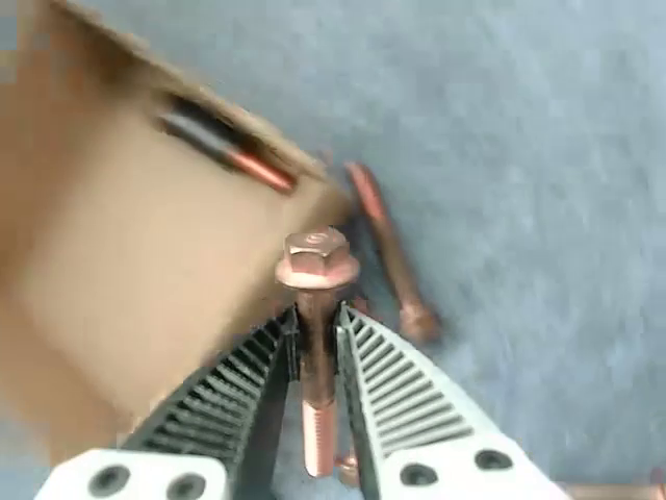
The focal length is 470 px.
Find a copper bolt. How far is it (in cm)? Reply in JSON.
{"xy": [419, 323], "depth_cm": 18.6}
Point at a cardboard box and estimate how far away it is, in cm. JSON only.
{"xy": [142, 249], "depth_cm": 23.6}
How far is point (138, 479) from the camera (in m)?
0.071
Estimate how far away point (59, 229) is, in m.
0.250
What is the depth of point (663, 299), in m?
0.174
